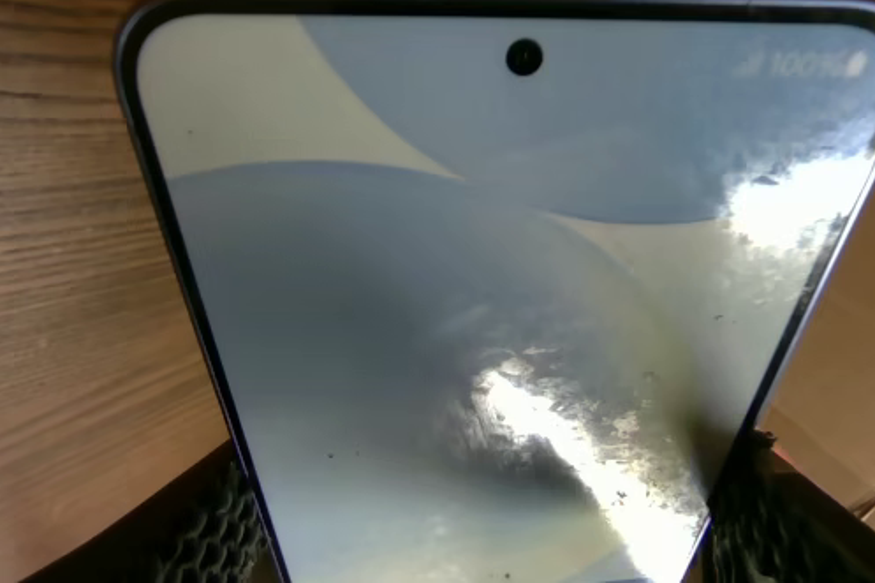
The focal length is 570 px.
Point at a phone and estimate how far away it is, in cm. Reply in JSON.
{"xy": [509, 185], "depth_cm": 6.7}
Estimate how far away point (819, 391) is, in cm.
79.3
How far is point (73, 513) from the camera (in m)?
0.251
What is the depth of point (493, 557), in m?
0.100
